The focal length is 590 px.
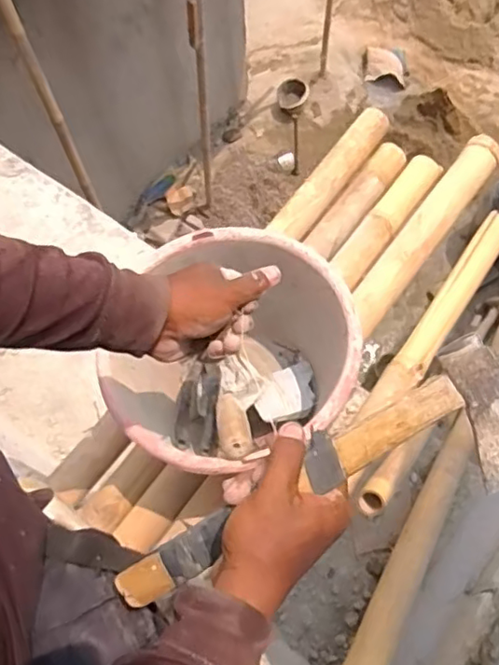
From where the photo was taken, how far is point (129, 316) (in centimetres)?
45.3

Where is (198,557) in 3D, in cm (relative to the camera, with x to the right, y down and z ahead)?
(-3.8, 16.5, 42.7)

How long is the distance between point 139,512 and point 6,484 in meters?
0.394

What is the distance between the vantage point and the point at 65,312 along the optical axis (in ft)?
1.425

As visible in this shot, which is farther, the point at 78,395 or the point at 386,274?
the point at 78,395

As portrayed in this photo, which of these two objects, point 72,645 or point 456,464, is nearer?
point 72,645

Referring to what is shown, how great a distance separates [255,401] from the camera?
29.40 inches

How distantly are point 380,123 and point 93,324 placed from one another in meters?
0.696

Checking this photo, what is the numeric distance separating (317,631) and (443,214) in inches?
36.87

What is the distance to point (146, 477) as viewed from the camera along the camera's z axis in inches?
31.74

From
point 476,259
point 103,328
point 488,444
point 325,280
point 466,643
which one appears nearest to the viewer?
point 488,444

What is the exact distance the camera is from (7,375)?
5.087 feet

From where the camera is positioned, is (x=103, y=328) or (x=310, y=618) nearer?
(x=103, y=328)

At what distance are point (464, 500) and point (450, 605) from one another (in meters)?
0.403

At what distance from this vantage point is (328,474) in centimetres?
40.1

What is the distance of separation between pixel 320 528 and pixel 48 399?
1.283 m

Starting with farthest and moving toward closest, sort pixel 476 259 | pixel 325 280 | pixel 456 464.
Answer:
pixel 456 464
pixel 476 259
pixel 325 280

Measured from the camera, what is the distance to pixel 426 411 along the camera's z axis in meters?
0.385

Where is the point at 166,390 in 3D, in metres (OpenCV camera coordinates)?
(-0.111, 0.078, 0.798)

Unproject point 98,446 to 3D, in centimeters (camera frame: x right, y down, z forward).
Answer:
(-20.6, 15.6, 81.0)

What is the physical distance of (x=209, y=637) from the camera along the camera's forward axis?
1.117ft

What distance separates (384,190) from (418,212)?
68 mm

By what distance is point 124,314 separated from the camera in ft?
1.479
